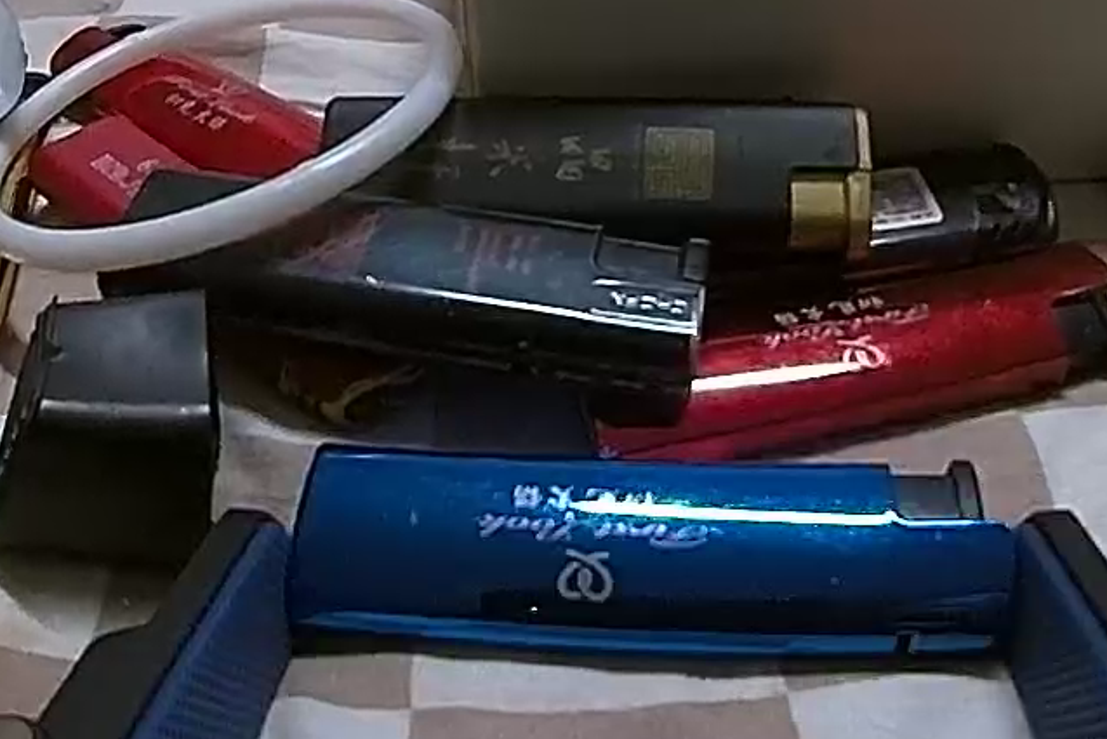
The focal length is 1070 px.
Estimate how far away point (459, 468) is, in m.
0.116
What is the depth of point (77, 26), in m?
0.208
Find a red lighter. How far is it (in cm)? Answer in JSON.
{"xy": [868, 359], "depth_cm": 13.8}
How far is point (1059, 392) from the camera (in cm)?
14.3
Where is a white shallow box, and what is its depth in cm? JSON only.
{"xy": [1088, 53], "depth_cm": 16.3}
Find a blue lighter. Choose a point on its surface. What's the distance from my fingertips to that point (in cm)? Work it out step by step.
Where the fingertips would meet: at (637, 521), depth ≈ 13.1 cm
Blue lighter: at (567, 555), depth ≈ 10.8 cm
Ahead = object depth - fingertip depth = 10.8 - 13.1 = -2.3 cm
Right of the fingertips ≈ -0.7 cm
Down from the fingertips ≈ -0.2 cm
Straight-line distance = √(ahead² + right² + down²) = √((-2.3)² + (-0.7)² + (-0.2)²) = 2.4 cm
